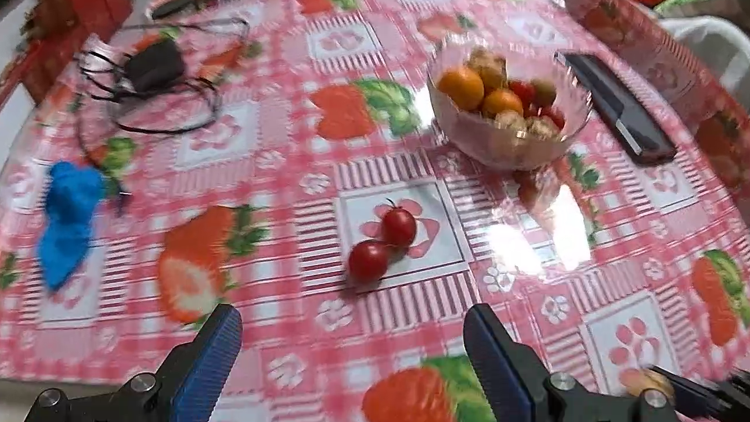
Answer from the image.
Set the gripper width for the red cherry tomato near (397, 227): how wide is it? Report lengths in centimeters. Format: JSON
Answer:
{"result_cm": 2.0}
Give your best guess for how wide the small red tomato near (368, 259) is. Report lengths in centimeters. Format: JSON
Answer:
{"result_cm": 2.2}
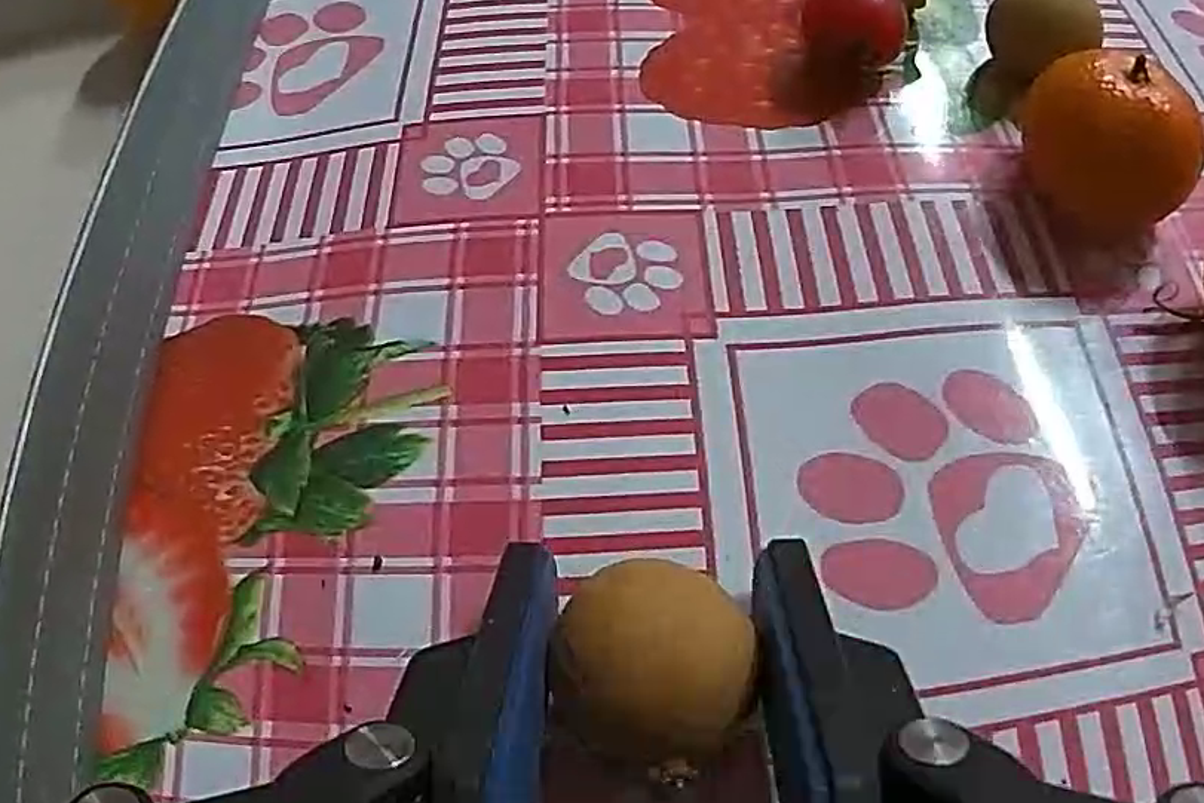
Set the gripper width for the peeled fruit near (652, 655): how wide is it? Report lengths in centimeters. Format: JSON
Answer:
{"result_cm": 2.4}
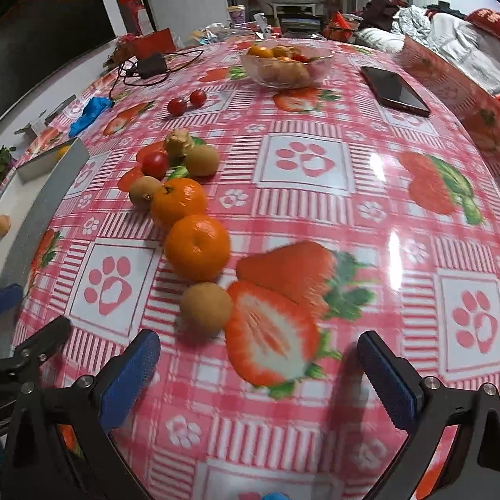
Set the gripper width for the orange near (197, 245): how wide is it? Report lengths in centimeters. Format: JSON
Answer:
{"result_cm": 3.4}
